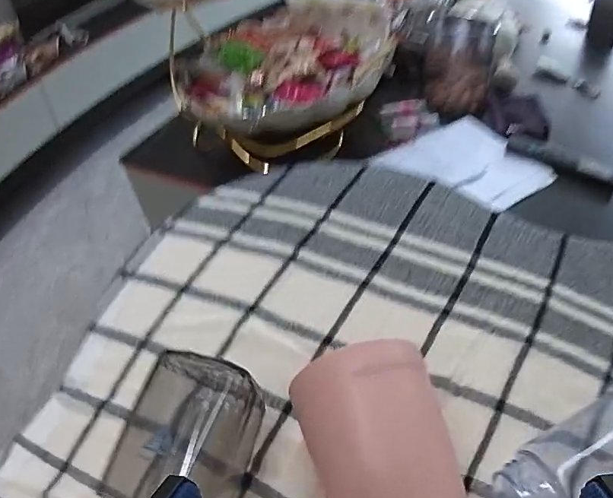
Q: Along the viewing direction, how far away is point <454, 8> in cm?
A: 82.8
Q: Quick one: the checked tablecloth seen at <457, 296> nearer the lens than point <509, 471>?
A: no
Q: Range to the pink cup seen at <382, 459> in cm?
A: 18.6
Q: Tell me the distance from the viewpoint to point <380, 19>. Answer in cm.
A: 61.1
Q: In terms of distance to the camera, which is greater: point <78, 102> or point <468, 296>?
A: point <78, 102>
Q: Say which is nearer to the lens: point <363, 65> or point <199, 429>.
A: point <199, 429>
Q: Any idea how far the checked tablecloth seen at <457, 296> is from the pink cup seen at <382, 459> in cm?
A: 15.5
